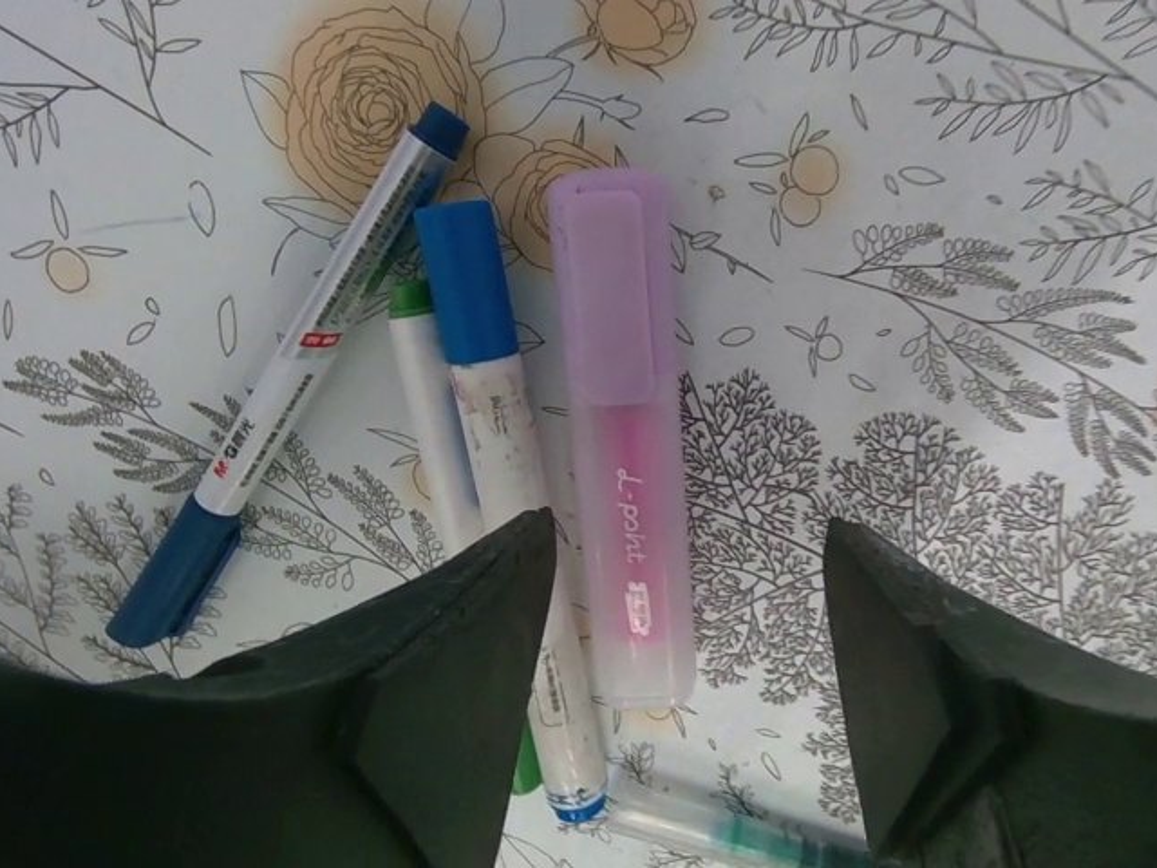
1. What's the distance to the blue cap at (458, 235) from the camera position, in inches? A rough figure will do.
6 in
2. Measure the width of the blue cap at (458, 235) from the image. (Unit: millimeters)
14 mm
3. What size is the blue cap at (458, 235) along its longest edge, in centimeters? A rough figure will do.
3 cm
